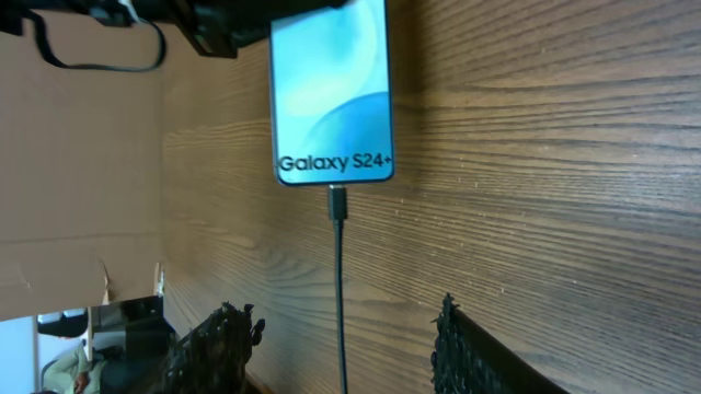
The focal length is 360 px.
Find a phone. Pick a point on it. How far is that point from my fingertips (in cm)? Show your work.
Where the fingertips would meet: at (346, 325), depth: about 9.5 cm
Phone: at (330, 59), depth: about 21.9 cm
Forward = object depth - fingertip depth = 21.9 - 9.5 = 12.4 cm
Right of the fingertips: about -1.0 cm
Down from the fingertips: about -11.9 cm
Total distance = sqrt(forward^2 + right^2 + down^2) = sqrt(12.4^2 + (-1.0)^2 + (-11.9)^2) = 17.2 cm
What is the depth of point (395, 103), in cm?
28.7
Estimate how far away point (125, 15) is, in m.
0.21
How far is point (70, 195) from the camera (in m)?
0.69
